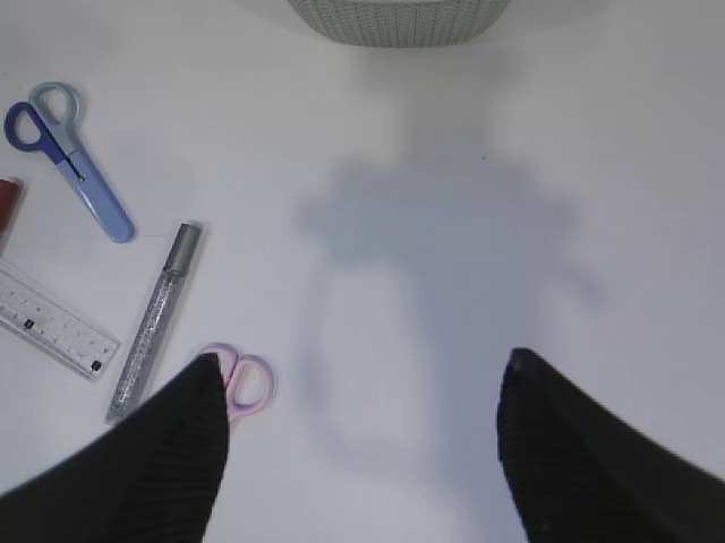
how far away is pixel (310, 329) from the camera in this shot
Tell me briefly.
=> Roughly 347 mm.
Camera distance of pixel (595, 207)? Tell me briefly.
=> 341 mm or so.
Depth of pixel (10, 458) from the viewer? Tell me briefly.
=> Roughly 351 mm from the viewpoint.
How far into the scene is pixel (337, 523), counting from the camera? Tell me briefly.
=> Roughly 331 mm from the viewpoint.
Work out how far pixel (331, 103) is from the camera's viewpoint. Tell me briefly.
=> Its depth is about 364 mm.
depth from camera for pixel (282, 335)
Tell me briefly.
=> Approximately 348 mm.
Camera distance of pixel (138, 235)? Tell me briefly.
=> Its depth is about 363 mm.
